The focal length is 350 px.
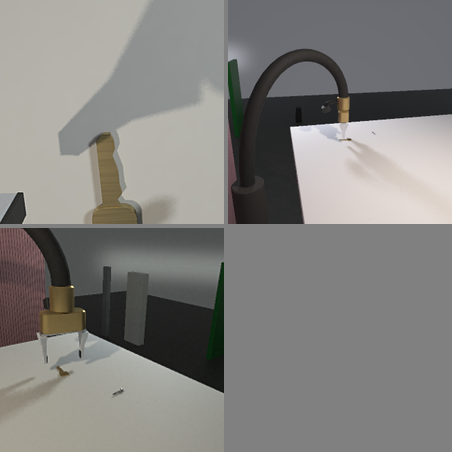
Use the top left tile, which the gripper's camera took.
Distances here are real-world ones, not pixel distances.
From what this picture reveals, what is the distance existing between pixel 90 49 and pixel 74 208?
6.9 cm

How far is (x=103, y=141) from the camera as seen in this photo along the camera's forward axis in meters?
0.137

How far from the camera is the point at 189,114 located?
0.439ft

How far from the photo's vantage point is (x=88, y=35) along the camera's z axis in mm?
126

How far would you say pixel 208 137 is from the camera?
0.137 m

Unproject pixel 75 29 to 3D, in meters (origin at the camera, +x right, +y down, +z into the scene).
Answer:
(-0.013, -0.030, 0.126)

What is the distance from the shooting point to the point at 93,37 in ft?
0.414

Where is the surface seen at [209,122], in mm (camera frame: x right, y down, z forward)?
(39, 4, 135)

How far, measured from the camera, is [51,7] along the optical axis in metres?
0.124

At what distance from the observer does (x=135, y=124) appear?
0.137m

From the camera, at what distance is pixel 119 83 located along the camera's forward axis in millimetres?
131

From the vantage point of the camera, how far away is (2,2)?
0.124 meters

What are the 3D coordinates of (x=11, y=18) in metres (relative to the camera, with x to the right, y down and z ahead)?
(-0.036, -0.033, 0.126)

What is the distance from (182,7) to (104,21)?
0.092 ft
